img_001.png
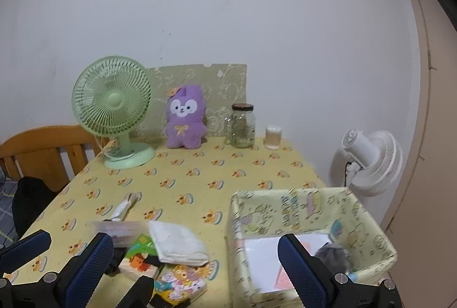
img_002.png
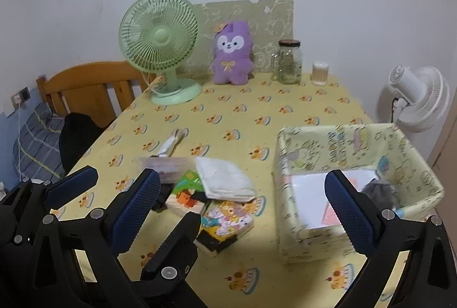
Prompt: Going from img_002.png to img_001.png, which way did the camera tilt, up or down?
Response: up

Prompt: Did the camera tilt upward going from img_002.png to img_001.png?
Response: yes

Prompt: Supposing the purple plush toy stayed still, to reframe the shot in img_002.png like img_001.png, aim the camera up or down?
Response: up

